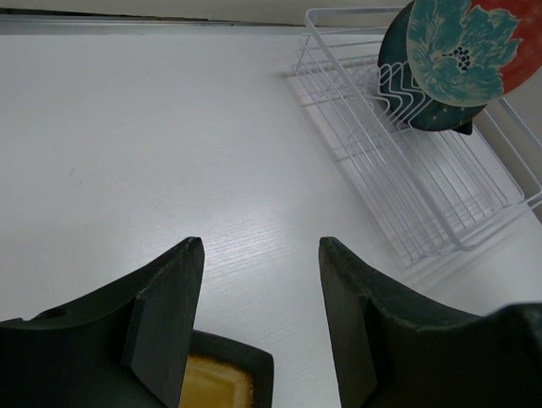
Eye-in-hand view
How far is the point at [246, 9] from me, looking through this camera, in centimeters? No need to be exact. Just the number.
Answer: 66
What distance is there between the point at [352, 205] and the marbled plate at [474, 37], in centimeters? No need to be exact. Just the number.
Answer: 28
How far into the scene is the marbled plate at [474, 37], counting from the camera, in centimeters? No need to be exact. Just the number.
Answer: 49
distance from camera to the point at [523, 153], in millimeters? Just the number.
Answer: 740
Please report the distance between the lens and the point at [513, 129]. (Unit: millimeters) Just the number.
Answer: 747
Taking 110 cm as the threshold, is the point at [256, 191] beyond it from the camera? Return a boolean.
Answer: false
